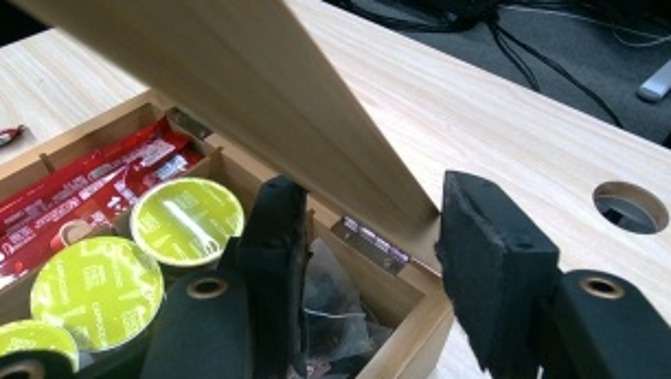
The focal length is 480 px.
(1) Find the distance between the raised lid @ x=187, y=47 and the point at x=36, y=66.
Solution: ~50.4 cm
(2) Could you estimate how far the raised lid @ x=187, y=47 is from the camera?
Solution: ~4.8 cm
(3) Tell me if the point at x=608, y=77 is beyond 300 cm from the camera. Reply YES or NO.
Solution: NO
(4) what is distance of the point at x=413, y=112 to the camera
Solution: ~41.2 cm
